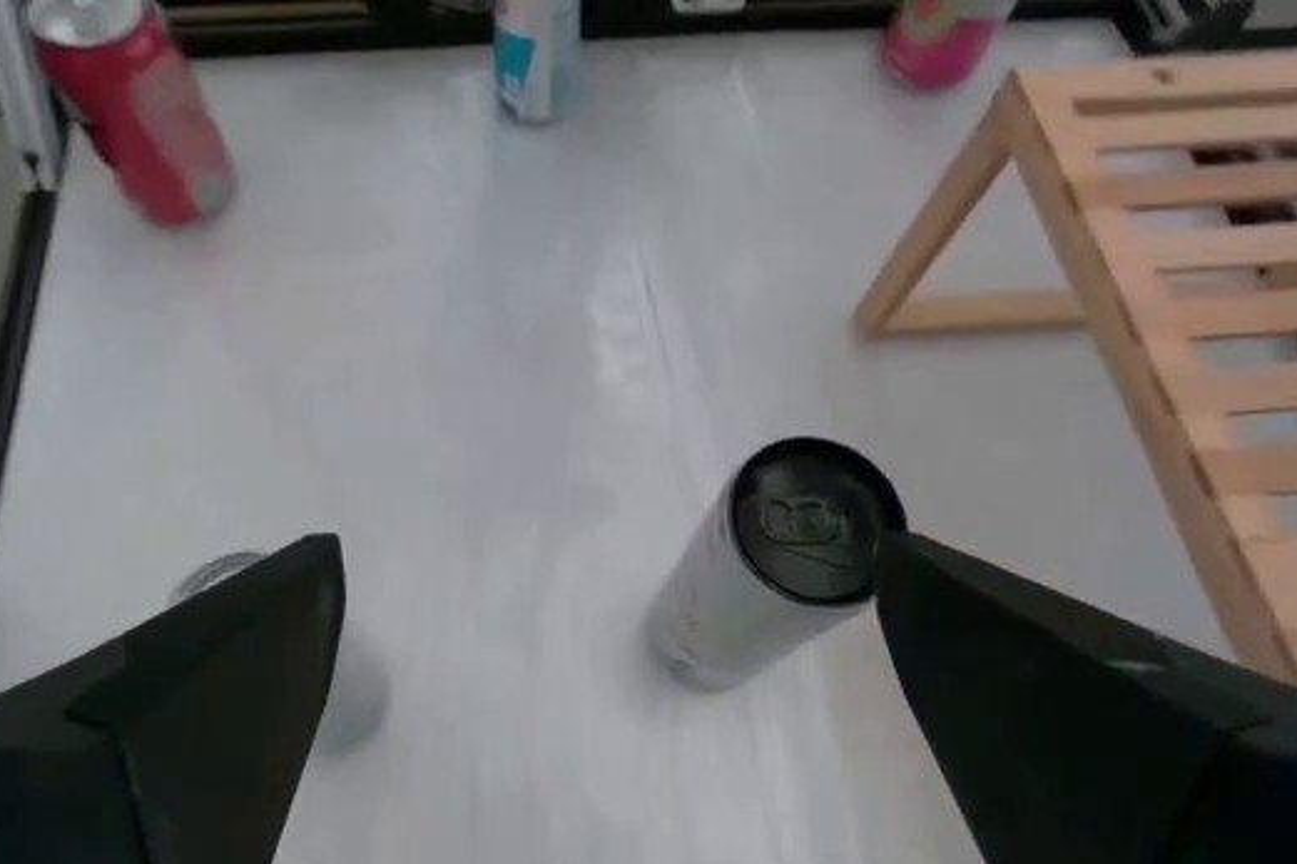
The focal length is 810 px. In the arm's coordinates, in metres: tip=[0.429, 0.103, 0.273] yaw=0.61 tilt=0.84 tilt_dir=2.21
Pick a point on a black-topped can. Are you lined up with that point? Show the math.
Black-topped can: pixel (775, 571)
Where the gripper would land, going straight down: (578, 785)
Gap right in the image ~ 0.058 m
Gap up in the image ~ 0.046 m
Image right, in the arm's axes = (cos(yaw), sin(yaw)) = (cos(0.61), sin(0.61)) = (0.820, 0.573)
Image up, in the arm's axes = (-sin(yaw), cos(yaw)) = (-0.573, 0.820)
Move = gap right * image right + gap up * image up = 0.058 * (0.820, 0.573) + 0.046 * (-0.573, 0.820) = (0.021, 0.071) m
Target = tip + move = (0.429, 0.103) + (0.021, 0.071) = (0.450, 0.174) m
Length of the move = sqrt(0.021**2 + 0.071**2) = 0.074 m
Lined up (within 0.02 m)? 0.074 >= 0.02, so no
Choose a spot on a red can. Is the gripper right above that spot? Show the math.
Red can: pixel (110, 58)
Where the gripper would land, going straight down: (578, 785)
Gap right in the image ~ -0.217 m
Gap up in the image ~ 0.303 m
Image right, in the arm's axes = (cos(yaw), sin(yaw)) = (cos(0.61), sin(0.61)) = (0.820, 0.573)
Image up, in the arm's axes = (-sin(yaw), cos(yaw)) = (-0.573, 0.820)
Move = gap right * image right + gap up * image up = -0.217 * (0.820, 0.573) + 0.303 * (-0.573, 0.820) = (-0.352, 0.124) m
Target = tip + move = (0.429, 0.103) + (-0.352, 0.124) = (0.077, 0.227) m
Length of the move = sqrt((-0.352)**2 + 0.124**2) = 0.373 m
Lined up (within 0.02 m)? 0.373 >= 0.02, so no
